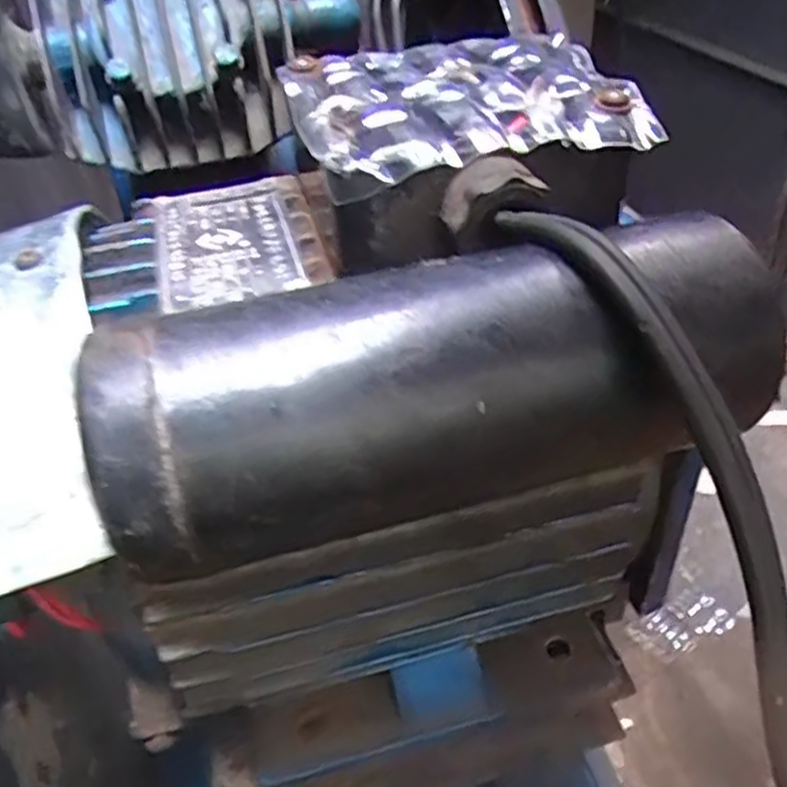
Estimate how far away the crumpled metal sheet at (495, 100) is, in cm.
20.9
